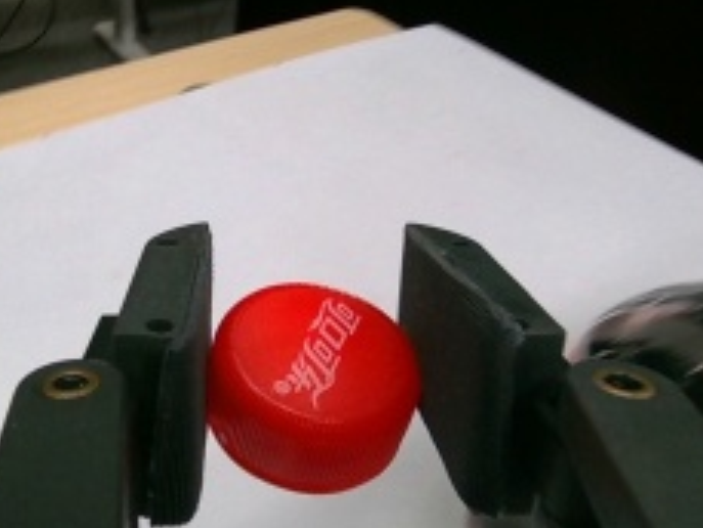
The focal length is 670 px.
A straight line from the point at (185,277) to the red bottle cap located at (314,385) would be 2.3 centimetres long.
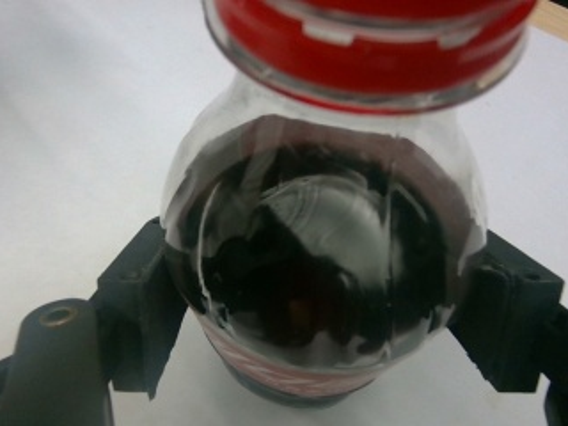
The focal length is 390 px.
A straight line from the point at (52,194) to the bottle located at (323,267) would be 19.4 centimetres long.
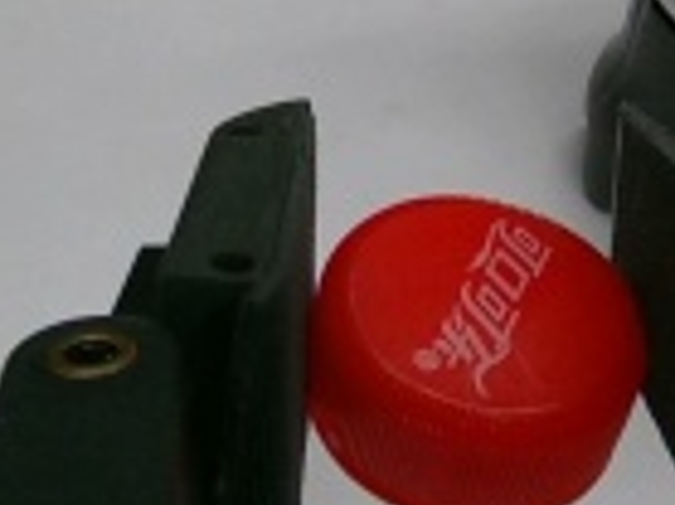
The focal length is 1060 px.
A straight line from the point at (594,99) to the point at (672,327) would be 19.6 centimetres long.
